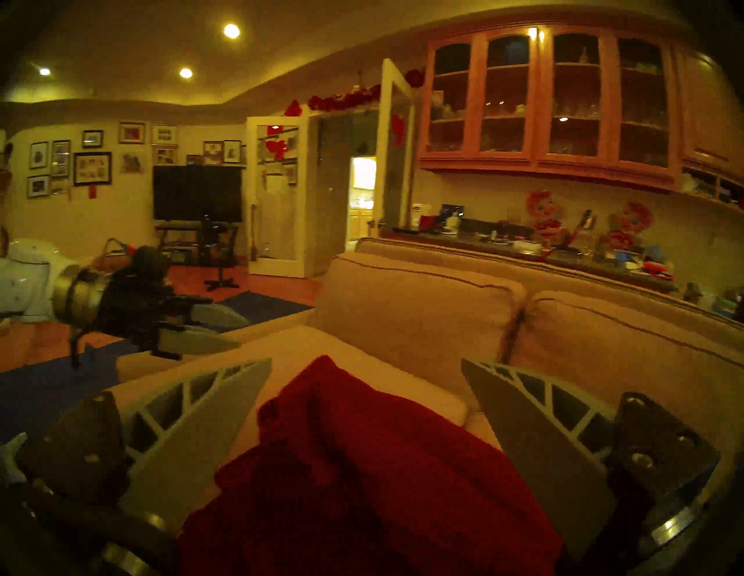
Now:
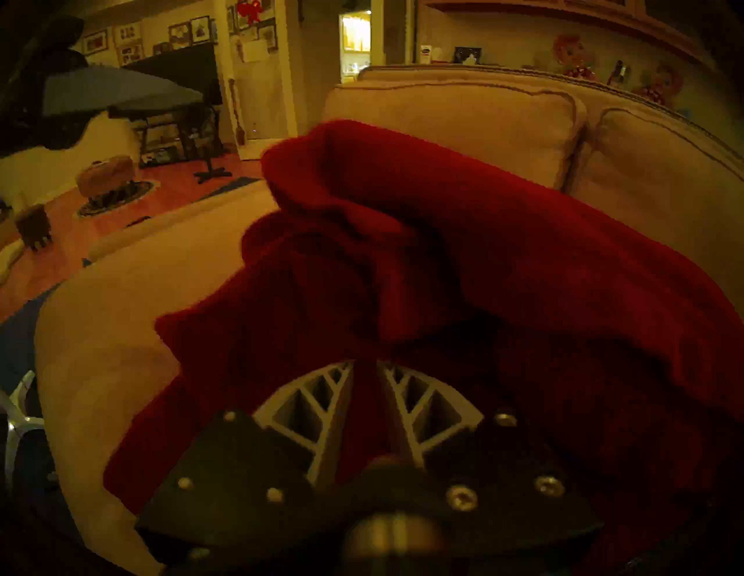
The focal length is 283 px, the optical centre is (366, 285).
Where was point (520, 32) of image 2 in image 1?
[498, 190]
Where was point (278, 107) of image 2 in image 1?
[290, 234]
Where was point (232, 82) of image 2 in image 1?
[253, 207]
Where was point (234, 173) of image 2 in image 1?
[241, 286]
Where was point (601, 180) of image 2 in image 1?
[531, 356]
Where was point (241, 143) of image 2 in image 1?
[252, 259]
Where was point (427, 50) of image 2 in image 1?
[418, 208]
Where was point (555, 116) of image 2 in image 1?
[496, 305]
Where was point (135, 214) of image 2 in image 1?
hidden
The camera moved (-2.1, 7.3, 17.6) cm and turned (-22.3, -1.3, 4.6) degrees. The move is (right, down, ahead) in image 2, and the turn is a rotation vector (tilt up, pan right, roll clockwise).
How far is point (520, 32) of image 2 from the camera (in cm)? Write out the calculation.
Match in image 1: (498, 190)
Lens distortion: too large to triangulate
Estimated depth ≈ 143.8 cm
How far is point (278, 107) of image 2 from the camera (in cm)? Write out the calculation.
Match in image 1: (290, 234)
Lens distortion: too large to triangulate
Estimated depth ≈ 305.3 cm
